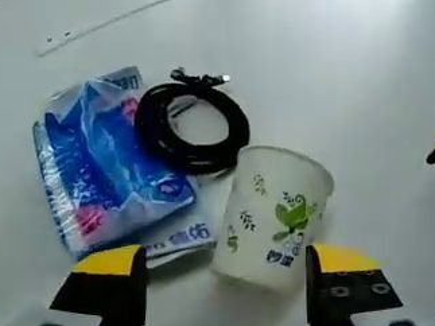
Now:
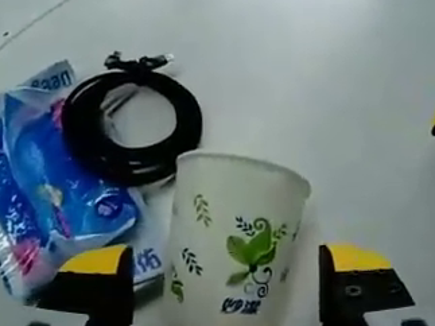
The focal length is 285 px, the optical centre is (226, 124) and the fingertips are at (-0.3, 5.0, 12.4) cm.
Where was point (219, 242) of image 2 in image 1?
[270, 207]
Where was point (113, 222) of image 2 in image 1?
[175, 199]
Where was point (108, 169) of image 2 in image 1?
[171, 158]
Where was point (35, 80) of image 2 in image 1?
[106, 78]
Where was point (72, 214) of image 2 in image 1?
[138, 189]
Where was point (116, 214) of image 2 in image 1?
[177, 193]
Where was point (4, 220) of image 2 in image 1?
[71, 186]
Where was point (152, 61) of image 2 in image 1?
[212, 79]
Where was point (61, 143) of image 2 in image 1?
[131, 133]
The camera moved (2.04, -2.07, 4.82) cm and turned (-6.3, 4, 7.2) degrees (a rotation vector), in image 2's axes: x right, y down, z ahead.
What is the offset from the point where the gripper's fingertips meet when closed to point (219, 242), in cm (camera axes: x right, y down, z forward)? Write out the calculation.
In image 1: (270, 207)
Lens distortion: small
With the camera's turn undone = (270, 207) rotated by (6.3, -4, -7.2) degrees = (257, 169)
Parallax in y = 169 − 242 = -73 px
Pixels from centre = 169 − 124 = 45 px
Depth = (focal length × move down − pixels from centre × move ahead) / parallax = (285 × (-2.07) − 45 × 4.82) / (-73) = (-589.95 − 216.9) / (-73) = -806.85 / (-73) = 11.1 cm
Right of the camera ≈ -0.3 cm
Down from the camera ≈ 4.9 cm
Offset = (right, down, depth) − fingertips = (-0.3, 4.9, 11.1) − (-0.3, 5.0, 12.4) = (0.0, -0.1, -1.3) cm
Is that point where the fingertips would close? yes
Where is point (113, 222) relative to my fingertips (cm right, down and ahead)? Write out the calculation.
In image 1: (175, 199)
Lens distortion: too large to triangulate
Estimated depth ≈ 15.0 cm
Right of the camera ≈ -6.5 cm
Down from the camera ≈ 5.7 cm
Offset = (right, down, depth) − fingertips = (-6.5, 5.7, 15.0) − (-0.3, 5.0, 12.4) = (-6.2, 0.7, 2.6) cm
Is that point where the fingertips would close? no
